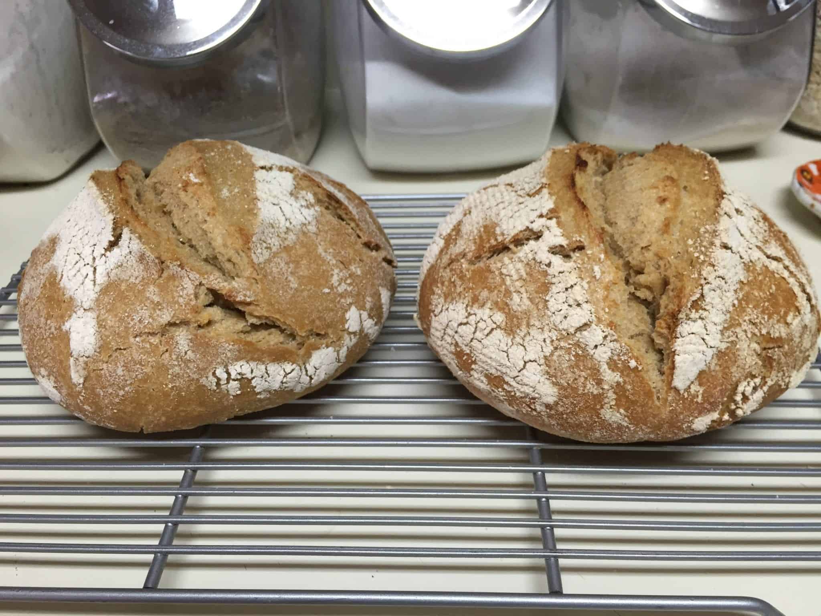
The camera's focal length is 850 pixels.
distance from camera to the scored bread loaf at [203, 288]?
0.424 metres
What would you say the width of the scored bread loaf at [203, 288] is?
0.190 metres
